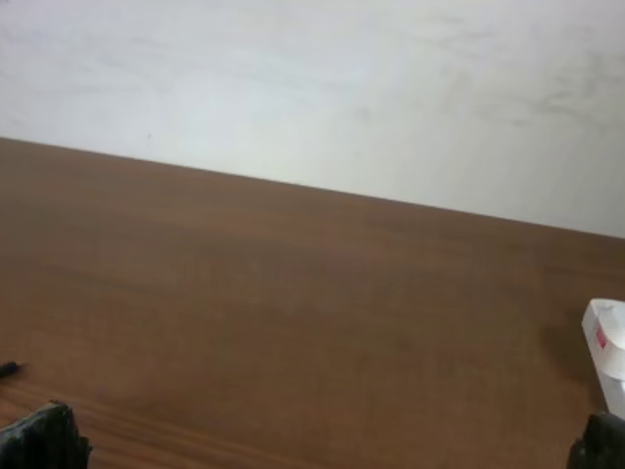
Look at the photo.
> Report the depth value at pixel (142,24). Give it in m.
Estimated at 0.603 meters.
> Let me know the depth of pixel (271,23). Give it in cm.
Around 56.8 centimeters.
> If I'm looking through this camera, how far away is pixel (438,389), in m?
0.350 meters, roughly.
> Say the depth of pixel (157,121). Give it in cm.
Approximately 65.2 centimeters.
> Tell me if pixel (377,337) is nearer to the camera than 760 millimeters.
Yes.
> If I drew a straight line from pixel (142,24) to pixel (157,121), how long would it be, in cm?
It comes to 11.1 centimeters.
